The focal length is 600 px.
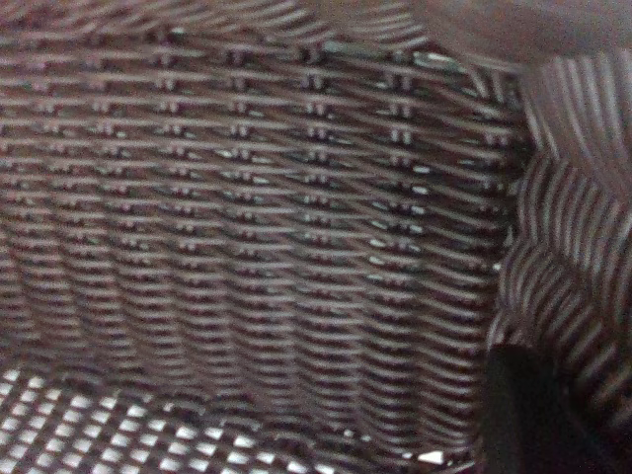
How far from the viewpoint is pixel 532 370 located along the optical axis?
0.365ft

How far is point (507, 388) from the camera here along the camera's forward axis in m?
0.11

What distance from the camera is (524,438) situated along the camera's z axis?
0.09m

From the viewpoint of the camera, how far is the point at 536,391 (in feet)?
0.34

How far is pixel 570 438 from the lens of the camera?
9.0 centimetres

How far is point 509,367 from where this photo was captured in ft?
0.37
